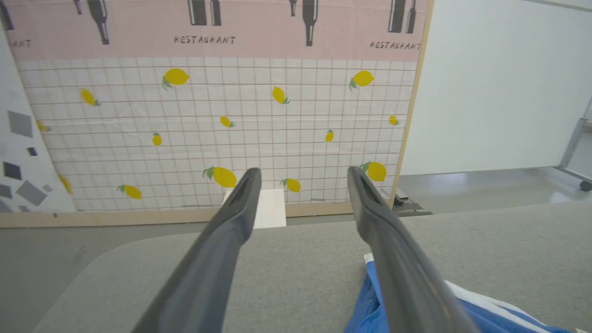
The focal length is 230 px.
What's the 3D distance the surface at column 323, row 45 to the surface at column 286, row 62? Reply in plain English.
In the real scene, the surface at column 323, row 45 and the surface at column 286, row 62 are separated by 12.6 cm, point to point.
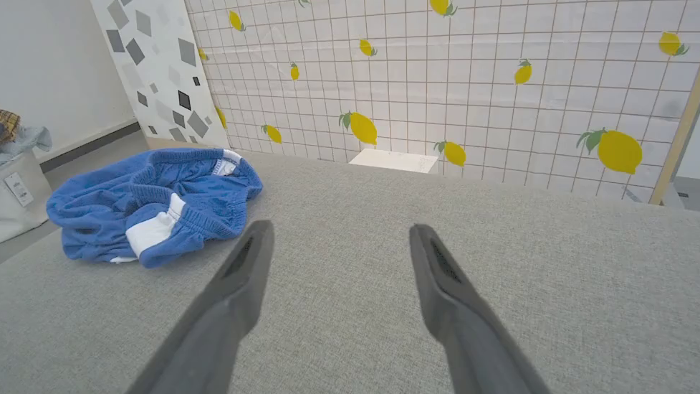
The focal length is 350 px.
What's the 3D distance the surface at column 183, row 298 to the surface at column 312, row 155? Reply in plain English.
In the real scene, the surface at column 183, row 298 and the surface at column 312, row 155 are separated by 89.4 cm, point to point.
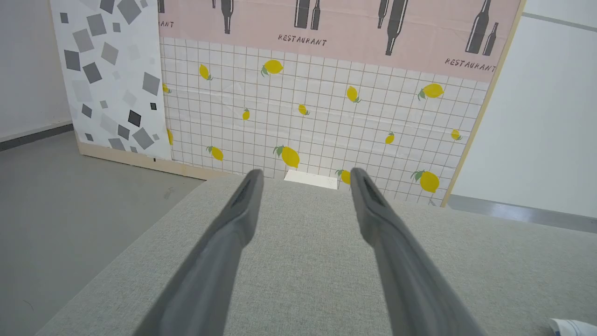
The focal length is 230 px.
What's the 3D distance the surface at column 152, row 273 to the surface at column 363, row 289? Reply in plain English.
In the real scene, the surface at column 152, row 273 and the surface at column 363, row 289 are separated by 24.5 cm, point to point.
